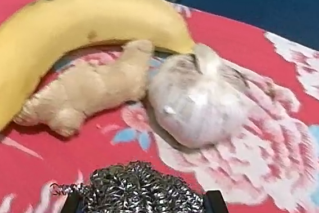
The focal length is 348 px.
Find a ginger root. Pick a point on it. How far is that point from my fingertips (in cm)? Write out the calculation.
Where the fingertips would meet: at (148, 199), depth ~ 13.1 cm
Ginger root: at (95, 89), depth ~ 17.0 cm
Forward = object depth - fingertip depth = 17.0 - 13.1 = 3.9 cm
Right of the fingertips ~ -2.6 cm
Down from the fingertips ~ -4.4 cm
Total distance = sqrt(forward**2 + right**2 + down**2) = sqrt(3.9**2 + (-2.6)**2 + (-4.4)**2) = 6.4 cm
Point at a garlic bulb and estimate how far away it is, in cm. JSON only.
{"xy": [201, 101], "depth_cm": 16.7}
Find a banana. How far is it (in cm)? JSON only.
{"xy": [65, 39], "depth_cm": 18.3}
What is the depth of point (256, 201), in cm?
17.7
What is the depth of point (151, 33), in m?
0.21
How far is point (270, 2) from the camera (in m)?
0.43
